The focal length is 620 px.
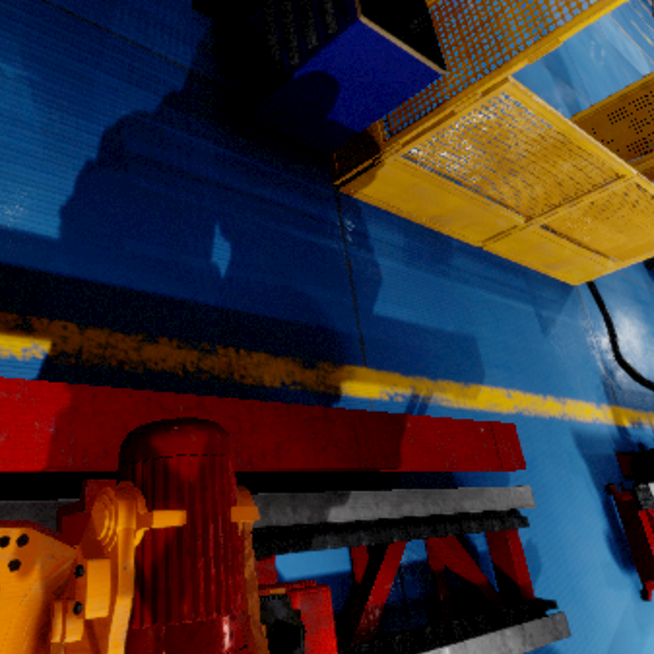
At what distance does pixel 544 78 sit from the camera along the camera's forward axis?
9.98 metres

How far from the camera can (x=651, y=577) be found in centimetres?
578

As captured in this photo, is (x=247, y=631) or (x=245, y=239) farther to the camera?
(x=245, y=239)

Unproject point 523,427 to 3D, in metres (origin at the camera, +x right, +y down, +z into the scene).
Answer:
(1.58, 0.76, 5.43)

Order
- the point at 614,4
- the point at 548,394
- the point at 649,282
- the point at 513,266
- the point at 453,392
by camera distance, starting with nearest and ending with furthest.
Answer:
the point at 614,4 → the point at 453,392 → the point at 548,394 → the point at 513,266 → the point at 649,282

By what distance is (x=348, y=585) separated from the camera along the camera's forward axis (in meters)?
3.55

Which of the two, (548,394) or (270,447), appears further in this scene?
(548,394)

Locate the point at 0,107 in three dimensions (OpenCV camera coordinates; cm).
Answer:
(-161, -108, 282)

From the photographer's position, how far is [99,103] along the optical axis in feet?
10.7

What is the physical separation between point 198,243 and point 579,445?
165 inches

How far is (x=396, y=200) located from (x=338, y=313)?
1311 mm

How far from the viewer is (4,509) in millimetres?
2063

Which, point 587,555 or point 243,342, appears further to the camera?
point 587,555

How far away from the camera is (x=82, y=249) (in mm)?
2945

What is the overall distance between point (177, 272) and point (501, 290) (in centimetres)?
367

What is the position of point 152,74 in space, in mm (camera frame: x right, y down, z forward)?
(-1100, -1588, 3627)

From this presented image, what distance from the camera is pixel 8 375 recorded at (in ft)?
8.35

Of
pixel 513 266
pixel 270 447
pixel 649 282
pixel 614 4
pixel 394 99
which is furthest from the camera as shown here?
pixel 649 282

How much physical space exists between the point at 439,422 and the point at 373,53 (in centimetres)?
214

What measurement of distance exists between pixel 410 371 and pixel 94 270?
2415 millimetres

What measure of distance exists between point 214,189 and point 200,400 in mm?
1707

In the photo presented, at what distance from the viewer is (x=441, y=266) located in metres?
5.39

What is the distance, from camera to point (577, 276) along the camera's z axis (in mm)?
7208
